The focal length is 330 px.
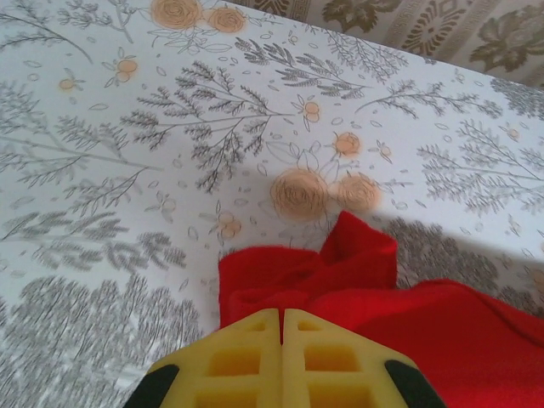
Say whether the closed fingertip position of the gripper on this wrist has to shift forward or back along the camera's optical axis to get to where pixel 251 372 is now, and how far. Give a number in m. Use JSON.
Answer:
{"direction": "back", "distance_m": 0.021}

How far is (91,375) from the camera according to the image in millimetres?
176

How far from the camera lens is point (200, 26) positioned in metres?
0.262

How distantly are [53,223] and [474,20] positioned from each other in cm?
34.8

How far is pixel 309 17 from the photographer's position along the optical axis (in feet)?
0.970

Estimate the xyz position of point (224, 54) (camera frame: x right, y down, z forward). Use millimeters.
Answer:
(-39, -116, 256)

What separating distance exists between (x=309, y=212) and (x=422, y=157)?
10.2 centimetres

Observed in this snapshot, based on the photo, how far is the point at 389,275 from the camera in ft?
0.652

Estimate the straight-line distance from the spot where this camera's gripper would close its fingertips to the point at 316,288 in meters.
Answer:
0.095

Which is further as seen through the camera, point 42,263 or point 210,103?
point 210,103

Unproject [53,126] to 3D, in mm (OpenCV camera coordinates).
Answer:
(-148, -52, 218)

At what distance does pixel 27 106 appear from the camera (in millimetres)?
220

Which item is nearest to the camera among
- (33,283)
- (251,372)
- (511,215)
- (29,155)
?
(251,372)

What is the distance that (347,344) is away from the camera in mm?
71

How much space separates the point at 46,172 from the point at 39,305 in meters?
0.081

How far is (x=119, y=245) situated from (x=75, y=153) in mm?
70

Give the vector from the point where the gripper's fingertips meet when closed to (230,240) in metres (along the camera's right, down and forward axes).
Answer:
(-0.030, -0.011, 0.116)

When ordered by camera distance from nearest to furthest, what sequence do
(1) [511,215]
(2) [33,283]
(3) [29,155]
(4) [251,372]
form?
(4) [251,372], (2) [33,283], (3) [29,155], (1) [511,215]

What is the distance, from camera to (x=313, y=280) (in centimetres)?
18.9

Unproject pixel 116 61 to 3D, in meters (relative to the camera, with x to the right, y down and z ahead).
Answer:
(-0.116, -0.105, 0.241)

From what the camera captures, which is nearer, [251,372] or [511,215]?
[251,372]

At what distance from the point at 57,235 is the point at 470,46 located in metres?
0.357

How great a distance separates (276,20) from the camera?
0.904ft

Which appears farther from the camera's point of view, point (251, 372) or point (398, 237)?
point (398, 237)

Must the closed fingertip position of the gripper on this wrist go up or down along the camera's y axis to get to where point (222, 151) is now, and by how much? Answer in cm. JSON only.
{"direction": "up", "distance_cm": 7.1}

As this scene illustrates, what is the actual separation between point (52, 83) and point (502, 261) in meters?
0.340

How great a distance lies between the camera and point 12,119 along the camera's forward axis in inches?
8.50
